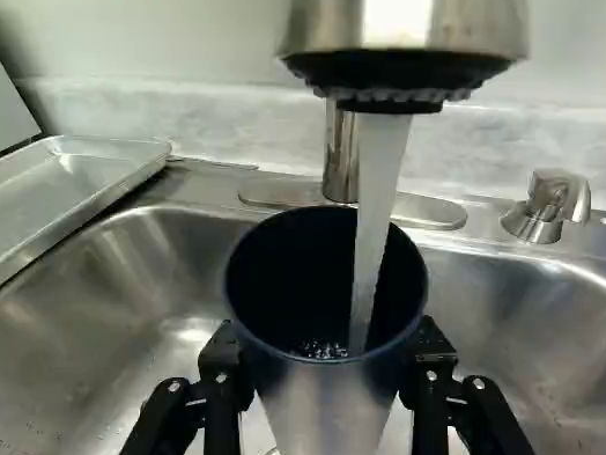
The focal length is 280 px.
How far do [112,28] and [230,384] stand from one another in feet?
1.598

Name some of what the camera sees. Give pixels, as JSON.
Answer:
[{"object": "metal cup", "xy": [327, 426]}, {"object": "water stream", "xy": [376, 206]}]

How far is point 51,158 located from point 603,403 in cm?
76.8

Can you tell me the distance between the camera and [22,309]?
0.831 feet

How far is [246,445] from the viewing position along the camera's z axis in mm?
311

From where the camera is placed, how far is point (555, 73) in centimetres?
28.5

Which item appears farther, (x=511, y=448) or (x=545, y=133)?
(x=545, y=133)

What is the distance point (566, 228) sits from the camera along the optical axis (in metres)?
0.271

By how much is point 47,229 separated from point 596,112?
1.822ft

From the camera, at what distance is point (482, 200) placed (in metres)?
0.317

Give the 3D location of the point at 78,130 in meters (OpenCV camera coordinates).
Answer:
(-0.354, -0.151, 0.478)

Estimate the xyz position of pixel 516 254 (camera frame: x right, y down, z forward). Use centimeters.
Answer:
(20.3, 2.5, 24.7)

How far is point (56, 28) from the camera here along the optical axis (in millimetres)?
426

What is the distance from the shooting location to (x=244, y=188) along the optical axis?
0.360 metres

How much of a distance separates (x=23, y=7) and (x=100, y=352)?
483mm

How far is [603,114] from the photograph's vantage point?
275 mm

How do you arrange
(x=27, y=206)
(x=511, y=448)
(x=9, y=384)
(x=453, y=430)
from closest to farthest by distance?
(x=511, y=448) → (x=9, y=384) → (x=453, y=430) → (x=27, y=206)

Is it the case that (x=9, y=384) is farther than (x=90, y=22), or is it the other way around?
(x=90, y=22)
